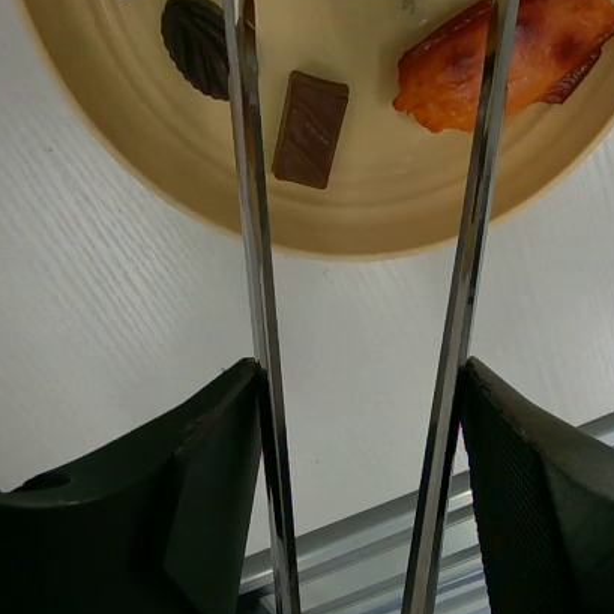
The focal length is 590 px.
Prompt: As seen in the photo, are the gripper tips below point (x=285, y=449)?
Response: no

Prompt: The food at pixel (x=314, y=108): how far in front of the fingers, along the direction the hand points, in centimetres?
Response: 9

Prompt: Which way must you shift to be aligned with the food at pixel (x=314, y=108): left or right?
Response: left

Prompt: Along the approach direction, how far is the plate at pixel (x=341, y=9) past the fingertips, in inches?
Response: 5

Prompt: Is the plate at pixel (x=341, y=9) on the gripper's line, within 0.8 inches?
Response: no

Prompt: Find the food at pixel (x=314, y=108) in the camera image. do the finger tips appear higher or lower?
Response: lower

